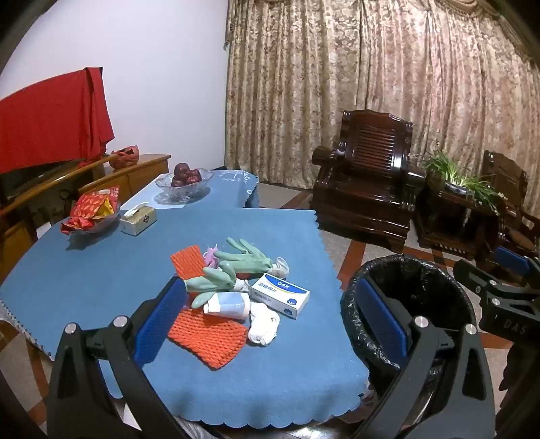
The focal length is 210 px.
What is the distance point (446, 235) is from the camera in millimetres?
1297

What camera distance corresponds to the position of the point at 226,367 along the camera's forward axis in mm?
266

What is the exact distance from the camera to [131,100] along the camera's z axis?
131.6 cm

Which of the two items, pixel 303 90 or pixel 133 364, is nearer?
pixel 133 364

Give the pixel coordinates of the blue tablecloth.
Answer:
(84,280)

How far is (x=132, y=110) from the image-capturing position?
4.494 feet

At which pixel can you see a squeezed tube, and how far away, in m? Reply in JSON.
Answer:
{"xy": [226, 304], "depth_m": 0.320}

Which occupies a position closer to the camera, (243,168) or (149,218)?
(149,218)

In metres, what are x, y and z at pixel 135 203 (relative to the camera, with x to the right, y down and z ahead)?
(-0.638, -0.083, 0.818)

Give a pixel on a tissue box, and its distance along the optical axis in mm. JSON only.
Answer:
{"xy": [138, 220], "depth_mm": 588}

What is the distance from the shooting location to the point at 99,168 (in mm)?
1070

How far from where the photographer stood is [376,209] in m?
1.332

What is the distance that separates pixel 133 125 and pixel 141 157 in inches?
13.38

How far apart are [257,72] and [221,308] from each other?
264.5 centimetres

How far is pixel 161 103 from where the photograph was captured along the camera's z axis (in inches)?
64.15

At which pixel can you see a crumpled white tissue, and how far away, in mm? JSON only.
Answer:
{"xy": [265, 323], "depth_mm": 320}

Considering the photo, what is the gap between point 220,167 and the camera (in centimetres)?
276.6

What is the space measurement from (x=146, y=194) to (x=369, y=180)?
178.4 centimetres

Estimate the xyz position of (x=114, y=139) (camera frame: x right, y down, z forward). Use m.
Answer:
(-1.359, -0.710, 1.303)

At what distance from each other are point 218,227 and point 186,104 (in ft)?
6.527

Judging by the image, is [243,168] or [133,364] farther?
[243,168]
